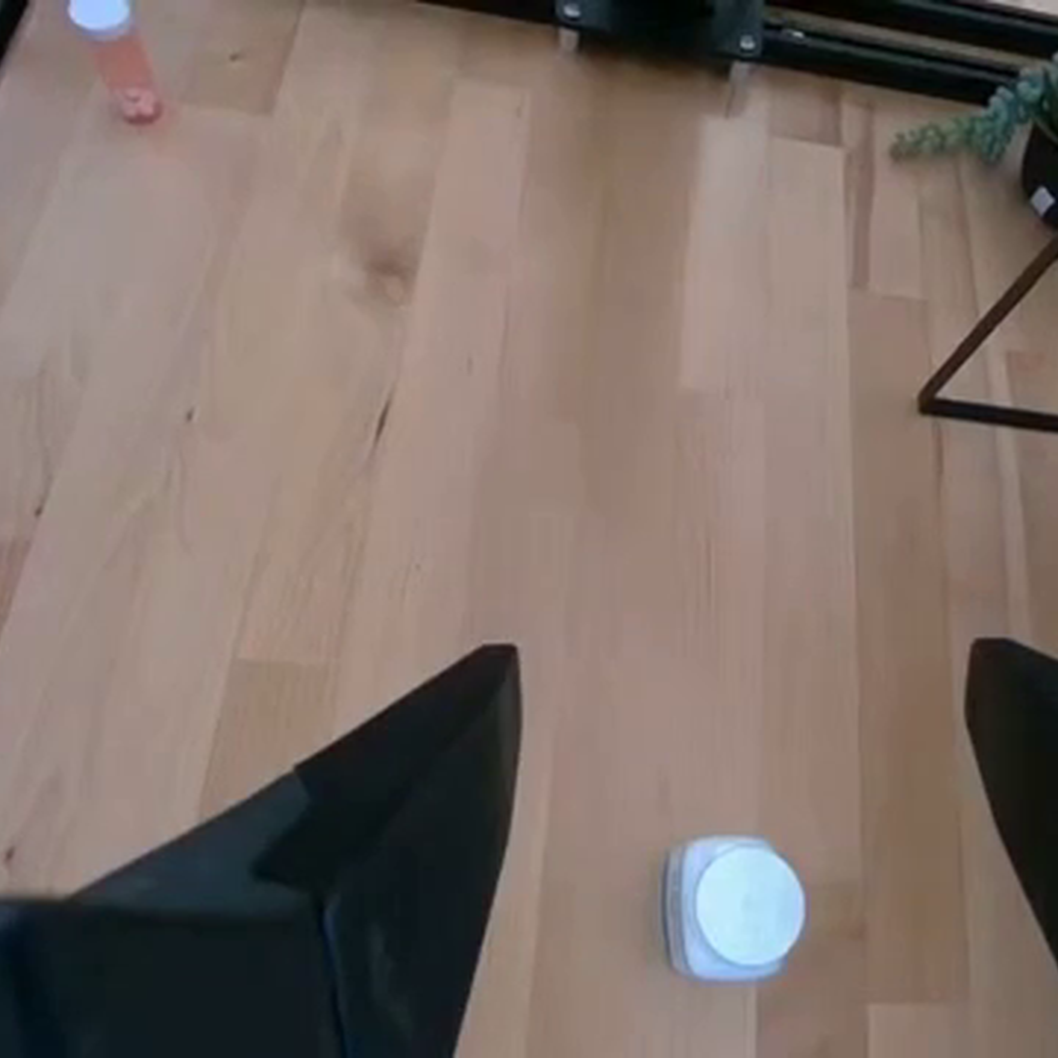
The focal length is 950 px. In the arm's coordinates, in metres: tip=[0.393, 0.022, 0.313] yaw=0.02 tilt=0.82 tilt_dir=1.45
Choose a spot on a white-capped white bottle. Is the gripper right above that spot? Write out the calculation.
White-capped white bottle: at (739, 906)
Spot straight below the gripper: (576, 890)
Error right in the picture ≈ 0.051 m
Error up in the picture ≈ -0.010 m
Picture right, in the arm's axes = (cos(yaw), sin(yaw)) = (cos(0.02), sin(0.02)) = (1.000, 0.020)
Picture up, in the arm's axes = (-sin(yaw), cos(yaw)) = (-0.020, 1.000)
Move = error right * picture right + error up * picture up = 0.051 * (1.000, 0.020) + (-0.010) * (-0.020, 1.000) = (0.051, -0.009) m
Target = tip + move = (0.393, 0.022) + (0.051, -0.009) = (0.444, 0.013) m
Distance to move = sqrt(0.051^2 + (-0.009)^2) = 0.052 m
Lined up (within 0.02 m)? 0.052 >= 0.02, so no
